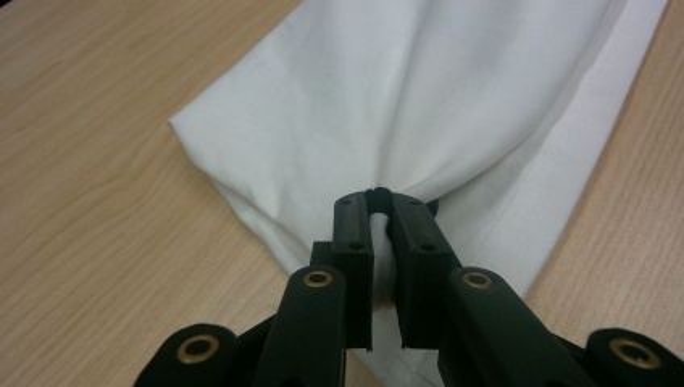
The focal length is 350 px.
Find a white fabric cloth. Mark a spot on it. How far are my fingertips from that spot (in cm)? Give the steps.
Where the fingertips would meet: at (371, 217), depth ≈ 11.4 cm
White fabric cloth: at (447, 100), depth ≈ 14.6 cm
Ahead = object depth - fingertip depth = 14.6 - 11.4 = 3.2 cm
Right of the fingertips ≈ 3.4 cm
Down from the fingertips ≈ -4.6 cm
Straight-line distance = √(ahead² + right² + down²) = √(3.2² + 3.4² + (-4.6)²) = 6.6 cm
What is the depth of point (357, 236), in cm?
8.3
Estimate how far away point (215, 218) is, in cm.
15.3
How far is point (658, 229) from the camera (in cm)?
11.1
